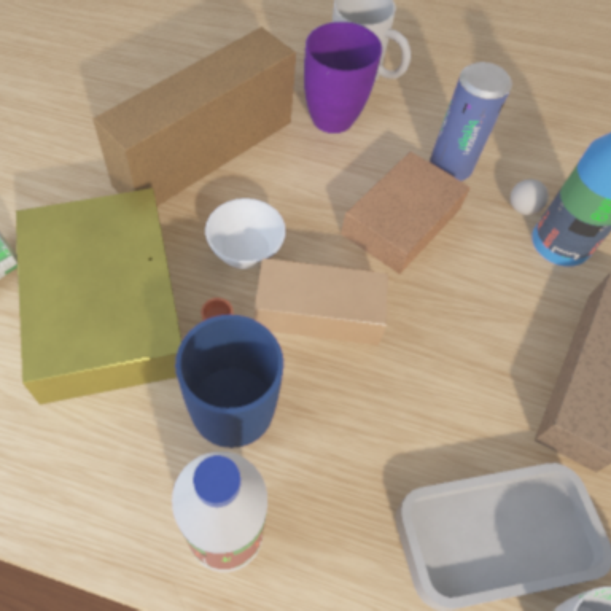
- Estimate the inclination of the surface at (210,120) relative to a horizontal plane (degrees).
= 90
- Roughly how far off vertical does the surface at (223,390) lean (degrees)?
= 90
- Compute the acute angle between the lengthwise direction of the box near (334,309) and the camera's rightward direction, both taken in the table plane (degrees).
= 5
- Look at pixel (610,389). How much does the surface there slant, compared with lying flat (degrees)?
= 0
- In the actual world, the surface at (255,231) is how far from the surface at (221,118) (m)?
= 0.129
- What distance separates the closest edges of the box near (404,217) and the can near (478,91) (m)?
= 0.020
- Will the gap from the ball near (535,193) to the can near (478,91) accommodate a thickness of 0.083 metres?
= nope
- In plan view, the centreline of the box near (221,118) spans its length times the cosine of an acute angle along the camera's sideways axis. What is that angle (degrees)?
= 43
